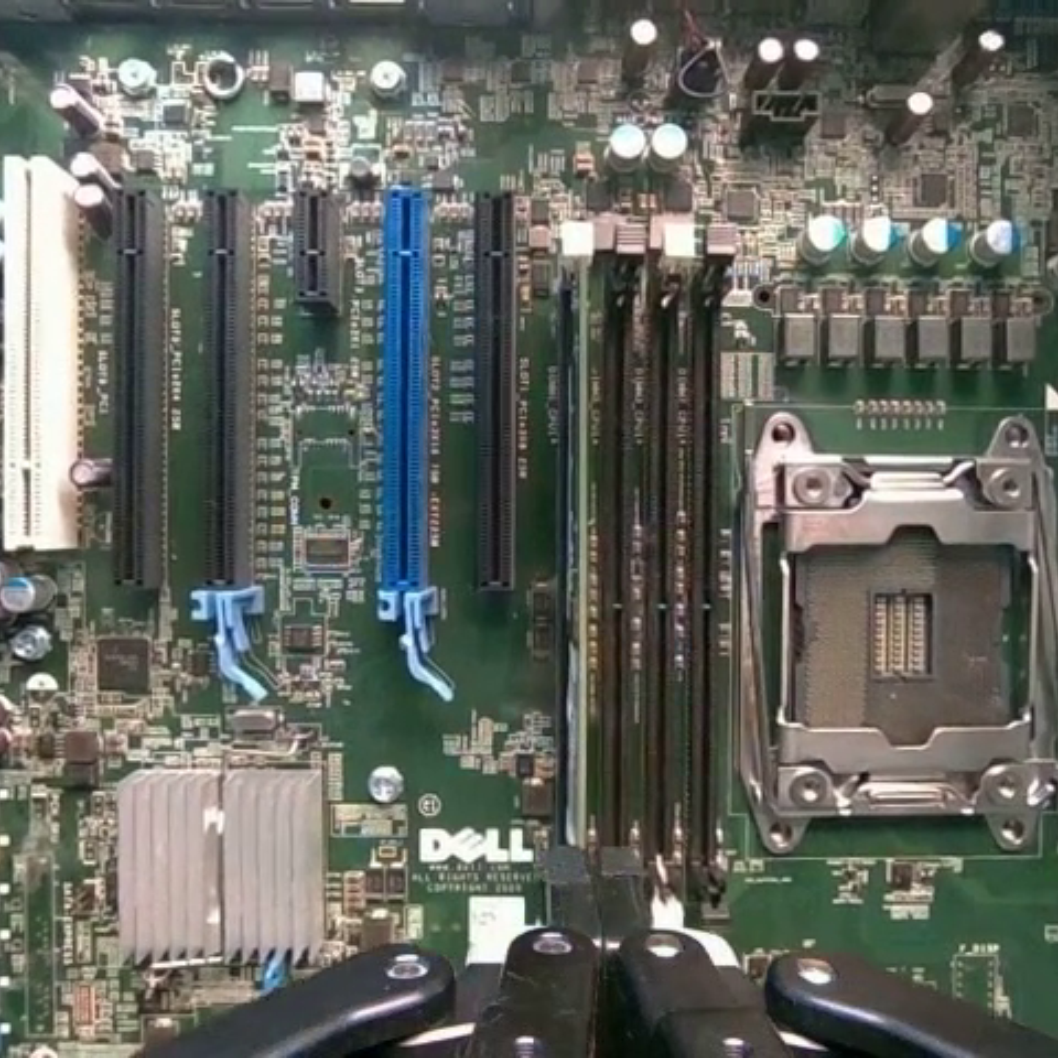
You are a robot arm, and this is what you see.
To reach the motherboard near (679, 439), the CPU socket near (900, 618) would have to move horizontally in the image, toward the left.
In this shot, the vertical image direction of the CPU socket near (900, 618) with respect to the finned silver heatsink near (221, 847) is up.
Since the CPU socket near (900, 618) won't move, the finned silver heatsink near (221, 847) must go to the right in the image to meet it.
Looking at the image, the finned silver heatsink near (221, 847) is positioned relative to the motherboard near (679, 439) in this vertical direction: down.
